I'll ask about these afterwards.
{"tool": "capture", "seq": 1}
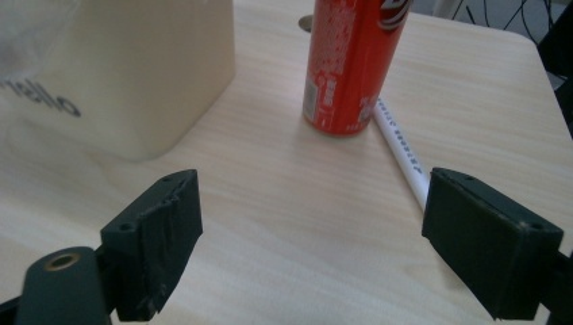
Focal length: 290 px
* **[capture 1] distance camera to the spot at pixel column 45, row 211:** 185 mm.
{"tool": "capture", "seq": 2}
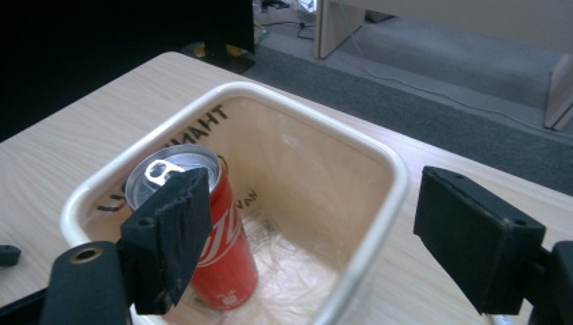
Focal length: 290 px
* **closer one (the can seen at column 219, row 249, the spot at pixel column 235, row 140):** The can seen at column 219, row 249.
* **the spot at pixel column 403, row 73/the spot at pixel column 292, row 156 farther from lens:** The spot at pixel column 403, row 73.
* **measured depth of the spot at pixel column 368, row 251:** 141 mm.
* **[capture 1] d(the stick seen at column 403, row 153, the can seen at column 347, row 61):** 81 mm.
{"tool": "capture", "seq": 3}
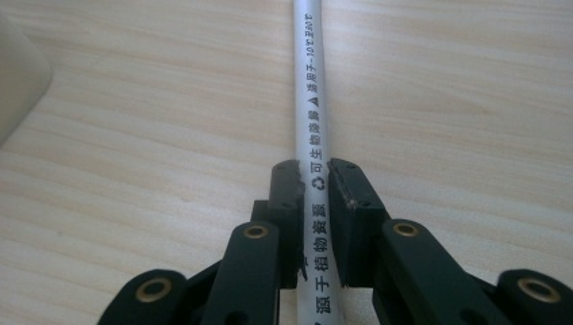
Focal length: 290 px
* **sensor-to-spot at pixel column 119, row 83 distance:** 155 mm.
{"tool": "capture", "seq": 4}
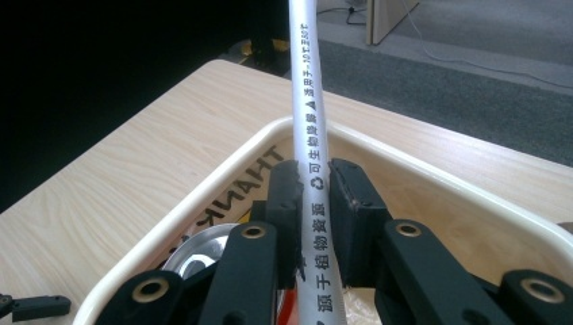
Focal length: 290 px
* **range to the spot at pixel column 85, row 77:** 984 mm.
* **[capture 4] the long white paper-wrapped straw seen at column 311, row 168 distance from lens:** 96 mm.
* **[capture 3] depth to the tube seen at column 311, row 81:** 124 mm.
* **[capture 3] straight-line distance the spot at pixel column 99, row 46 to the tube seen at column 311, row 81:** 131 mm.
